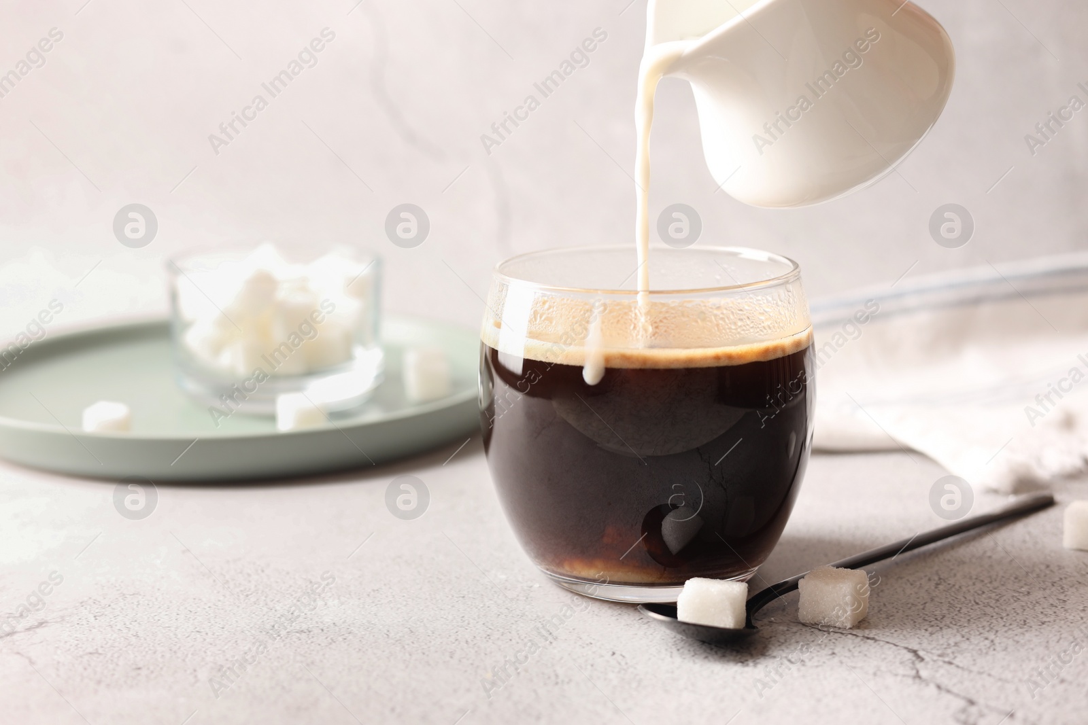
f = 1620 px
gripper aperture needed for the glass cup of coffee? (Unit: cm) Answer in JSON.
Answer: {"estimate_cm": 8.4}
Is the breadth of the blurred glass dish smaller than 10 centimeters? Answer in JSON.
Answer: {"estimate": true}
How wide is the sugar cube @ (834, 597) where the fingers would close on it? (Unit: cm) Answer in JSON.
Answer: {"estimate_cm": 1.5}
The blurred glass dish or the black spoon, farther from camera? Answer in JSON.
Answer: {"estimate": "blurred glass dish"}
